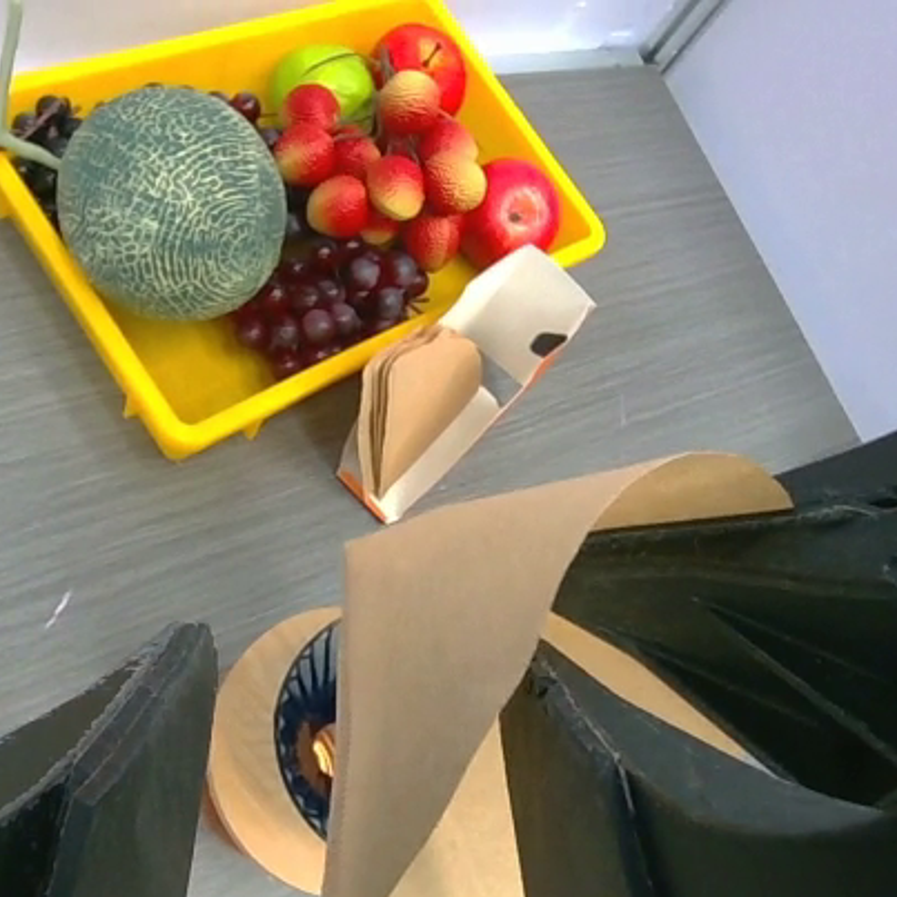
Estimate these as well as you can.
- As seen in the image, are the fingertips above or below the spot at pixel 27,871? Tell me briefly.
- The fingertips appear above the spot at pixel 27,871 in the image.
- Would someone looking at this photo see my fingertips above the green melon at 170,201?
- No.
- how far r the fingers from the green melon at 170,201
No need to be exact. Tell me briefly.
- Close to 340 millimeters.
